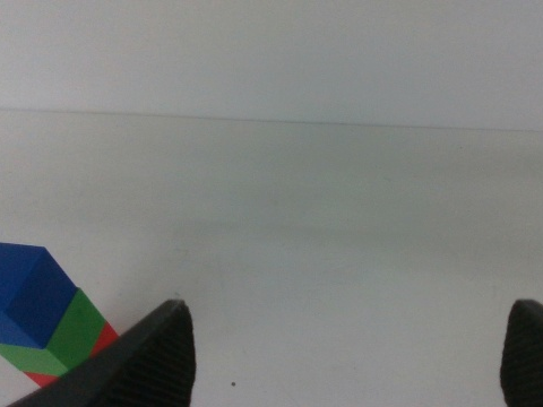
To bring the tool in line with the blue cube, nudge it left.
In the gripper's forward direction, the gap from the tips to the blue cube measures 7.2in.
